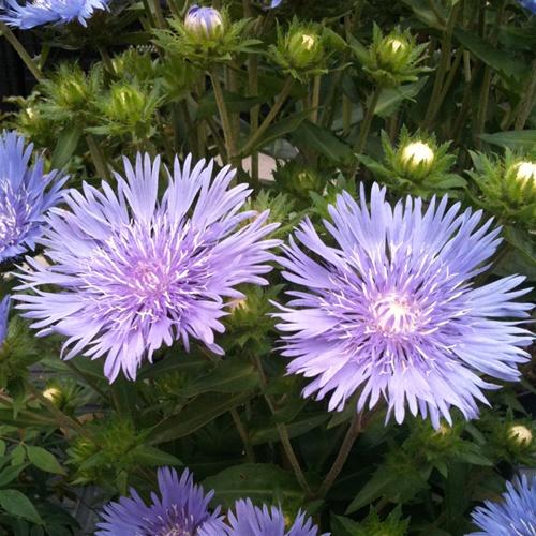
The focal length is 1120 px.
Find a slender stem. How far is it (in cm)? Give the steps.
Position in the image: (282, 432)
Edge pixels: (253, 356), (309, 495)
Size in pixels = sqrt((309 - 253)^2 + (495 - 356)^2) = 150 px
Actual size ≈ 5.1 cm
Depth = focal length * actual size / size in pixels = 1120 * 5.1 / 150 = 38.1 cm
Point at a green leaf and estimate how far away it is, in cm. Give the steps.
Position in the image: (196, 416)
Edge pixels: (149, 440), (249, 392)
Size in pixels = sqrt((249 - 149)^2 + (440 - 392)^2) = 111 px
Actual size ≈ 3.7 cm
Depth = focal length * actual size / size in pixels = 1120 * 3.7 / 111 = 37.3 cm
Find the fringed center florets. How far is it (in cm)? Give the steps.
Position in the image: (395, 315)
Edge pixels: (371, 306), (417, 324)
Size in pixels = sqrt((417 - 371)^2 + (324 - 306)^2) = 49 px
Actual size ≈ 1.5 cm
Depth = focal length * actual size / size in pixels = 1120 * 1.5 / 49 = 34.3 cm
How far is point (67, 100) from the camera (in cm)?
39.0
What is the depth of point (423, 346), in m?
0.328
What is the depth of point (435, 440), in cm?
36.5
